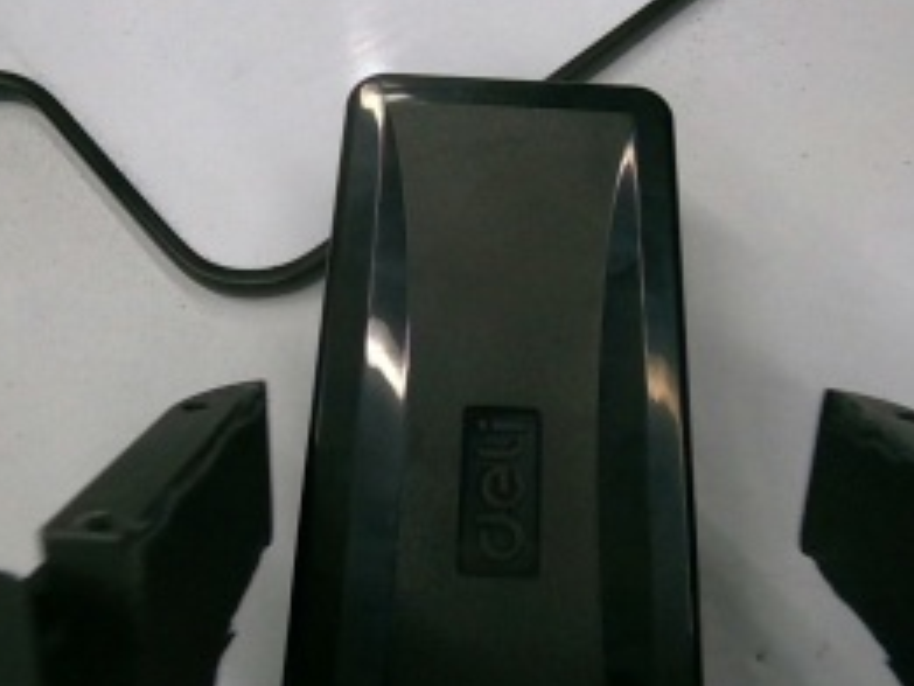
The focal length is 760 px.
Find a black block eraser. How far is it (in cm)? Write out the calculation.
Pixel: (509, 302)
Endpoints: (313, 433), (688, 433)
Size in pixels = 688 − 313 = 375 px
Real size ≈ 4.7 cm
Depth = focal length × real size ÷ size in pixels = 760 × 4.7 ÷ 375 = 9.5 cm
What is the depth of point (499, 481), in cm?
9.3
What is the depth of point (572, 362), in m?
0.098
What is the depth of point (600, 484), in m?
0.092
